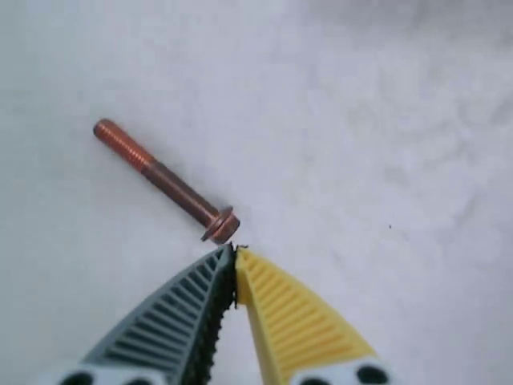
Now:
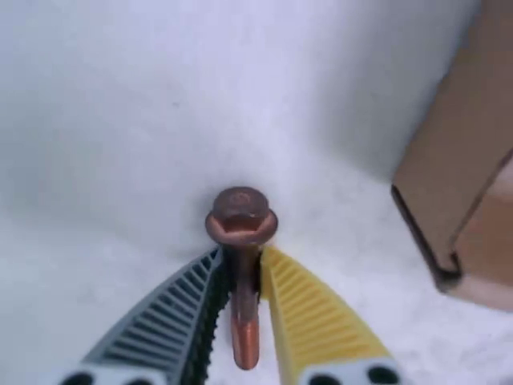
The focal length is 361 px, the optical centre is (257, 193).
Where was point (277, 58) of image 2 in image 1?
out of view
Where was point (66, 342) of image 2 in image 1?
[135, 189]
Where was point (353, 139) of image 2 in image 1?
out of view
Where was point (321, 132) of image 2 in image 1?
out of view
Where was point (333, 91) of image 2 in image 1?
out of view
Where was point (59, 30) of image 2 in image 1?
out of view
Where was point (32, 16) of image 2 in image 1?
out of view
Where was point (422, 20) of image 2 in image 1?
out of view
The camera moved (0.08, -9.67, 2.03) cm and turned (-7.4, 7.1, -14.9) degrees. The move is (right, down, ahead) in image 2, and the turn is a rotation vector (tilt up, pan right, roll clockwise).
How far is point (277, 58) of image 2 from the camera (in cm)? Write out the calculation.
Same point in image 1: out of view, so can't triangulate
Estimated depth: about 9.4 cm
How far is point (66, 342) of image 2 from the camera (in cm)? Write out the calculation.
Same point in image 1: (135, 189)
Lens distortion: small
Without the rotation = (135, 189) rotated by (7.4, -7.1, 14.9) degrees = (93, 101)
Parallax in y = 101 - 342 = -241 px
Pixels from centre = 101 - 193 = -92 px
Depth = (focal length * move down - pixels from centre * move ahead) / parallax = (361 * (-9.67) - (-92) * 2.03) / (-241) = (-3490.87 - (-186.76)) / (-241) = -3304.11 / (-241) = 13.7 cm
